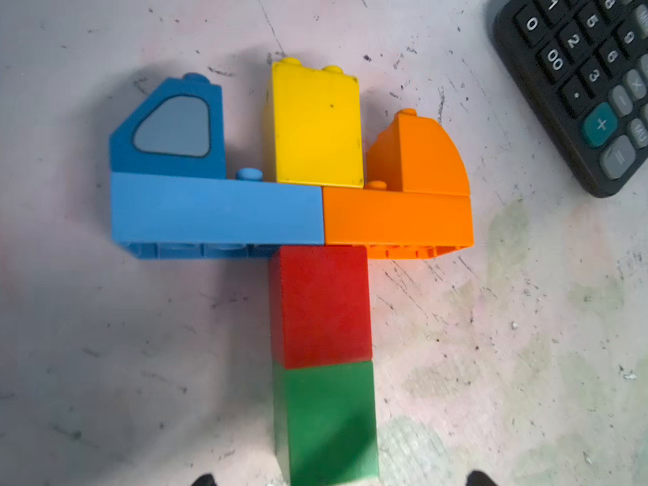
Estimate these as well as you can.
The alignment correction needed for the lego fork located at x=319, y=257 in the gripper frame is 1 cm left and 5 cm up.
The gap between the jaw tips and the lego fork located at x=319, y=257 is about 6 cm.
